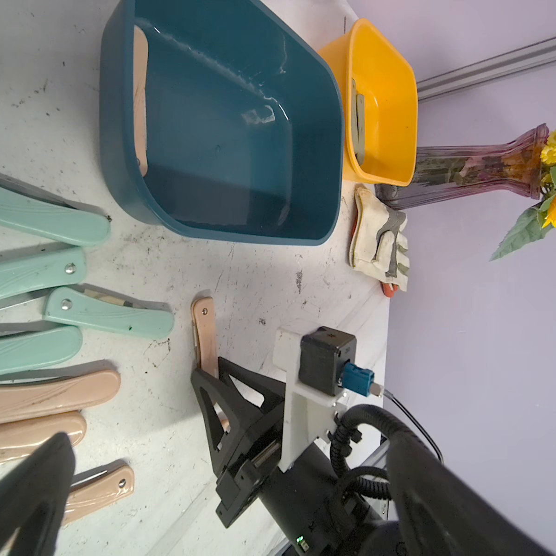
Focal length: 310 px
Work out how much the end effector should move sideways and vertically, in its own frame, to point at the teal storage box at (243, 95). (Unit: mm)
9 millimetres to the right, 96 millimetres up.
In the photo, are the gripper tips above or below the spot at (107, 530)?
Above.
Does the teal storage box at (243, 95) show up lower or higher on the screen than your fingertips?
Higher.
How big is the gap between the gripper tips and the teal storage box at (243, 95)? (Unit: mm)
308 millimetres.
